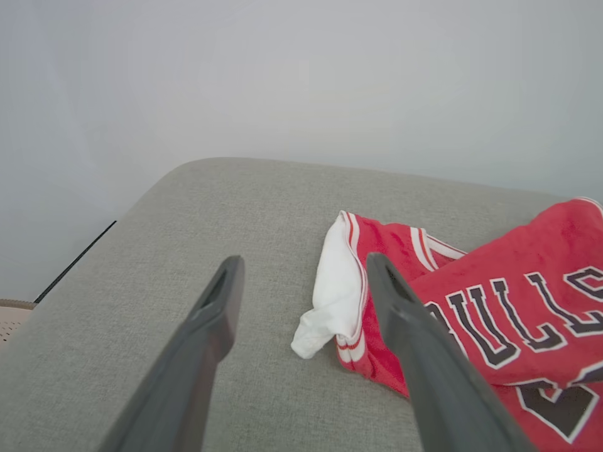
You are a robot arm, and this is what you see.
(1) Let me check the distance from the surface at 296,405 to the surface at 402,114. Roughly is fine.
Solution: Approximately 488 mm.
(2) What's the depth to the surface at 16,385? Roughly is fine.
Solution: Approximately 218 mm.
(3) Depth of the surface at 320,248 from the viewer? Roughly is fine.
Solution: Approximately 302 mm.
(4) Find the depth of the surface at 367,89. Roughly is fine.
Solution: Approximately 507 mm.
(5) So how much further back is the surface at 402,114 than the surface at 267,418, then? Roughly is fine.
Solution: Approximately 326 mm.
